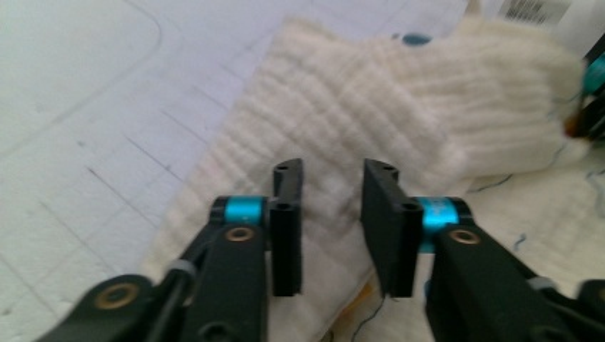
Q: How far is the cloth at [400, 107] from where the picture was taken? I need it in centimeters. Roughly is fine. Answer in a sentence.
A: The range from the camera to the cloth at [400, 107] is 11 centimeters.
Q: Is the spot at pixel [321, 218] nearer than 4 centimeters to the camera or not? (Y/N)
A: N
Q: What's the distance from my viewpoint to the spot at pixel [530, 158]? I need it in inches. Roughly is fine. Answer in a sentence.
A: Looking through the camera, the spot at pixel [530, 158] is about 4 inches away.
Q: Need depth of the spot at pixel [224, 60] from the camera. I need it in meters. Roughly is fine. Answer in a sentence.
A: In this image, the depth of the spot at pixel [224, 60] is roughly 0.16 meters.
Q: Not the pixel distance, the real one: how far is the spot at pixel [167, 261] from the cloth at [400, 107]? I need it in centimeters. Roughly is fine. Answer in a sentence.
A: Going straight from the spot at pixel [167, 261] to the cloth at [400, 107] covers 9 centimeters.
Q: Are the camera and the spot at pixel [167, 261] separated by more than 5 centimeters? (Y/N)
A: Y
